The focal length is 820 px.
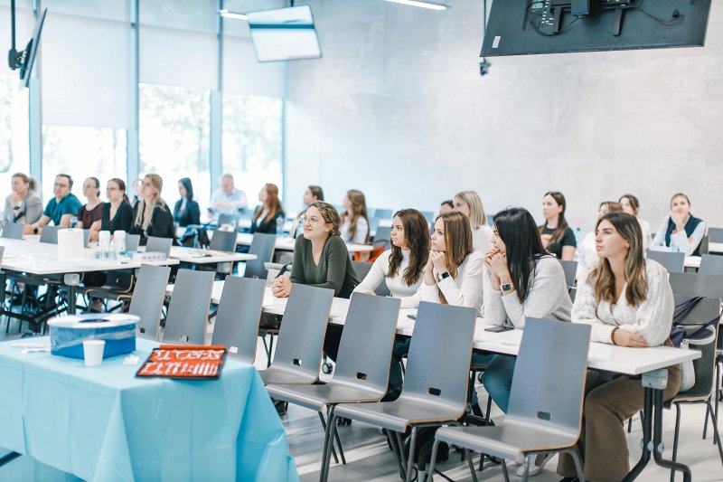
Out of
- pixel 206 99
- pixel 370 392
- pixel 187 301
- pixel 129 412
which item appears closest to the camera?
pixel 129 412

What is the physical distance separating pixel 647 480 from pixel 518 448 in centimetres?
132

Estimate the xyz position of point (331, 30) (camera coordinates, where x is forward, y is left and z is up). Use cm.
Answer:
(1380, 51, 353)

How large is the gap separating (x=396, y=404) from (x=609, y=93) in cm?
769

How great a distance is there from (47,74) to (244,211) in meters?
3.34

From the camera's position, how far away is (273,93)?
1438cm

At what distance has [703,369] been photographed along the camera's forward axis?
4.21m

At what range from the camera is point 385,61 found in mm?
13086

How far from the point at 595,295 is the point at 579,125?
709cm

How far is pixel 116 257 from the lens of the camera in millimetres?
7086

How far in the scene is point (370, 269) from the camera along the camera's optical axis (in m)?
5.63

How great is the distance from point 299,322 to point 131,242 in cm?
358

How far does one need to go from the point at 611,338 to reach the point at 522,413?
25.2 inches

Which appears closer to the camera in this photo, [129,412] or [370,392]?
[129,412]

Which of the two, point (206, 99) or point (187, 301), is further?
point (206, 99)

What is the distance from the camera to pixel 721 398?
18.7ft

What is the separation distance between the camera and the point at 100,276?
24.7 feet

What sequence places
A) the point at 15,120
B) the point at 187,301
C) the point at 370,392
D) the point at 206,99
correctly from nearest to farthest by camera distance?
the point at 370,392
the point at 187,301
the point at 15,120
the point at 206,99

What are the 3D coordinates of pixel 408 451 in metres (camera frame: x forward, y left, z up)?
(3.83, -0.22, -0.98)

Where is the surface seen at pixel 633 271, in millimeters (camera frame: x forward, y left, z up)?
(3961, -1305, -148)

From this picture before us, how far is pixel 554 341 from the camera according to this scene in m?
3.57

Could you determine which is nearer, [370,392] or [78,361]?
[78,361]

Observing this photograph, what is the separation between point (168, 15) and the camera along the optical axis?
42.0 feet
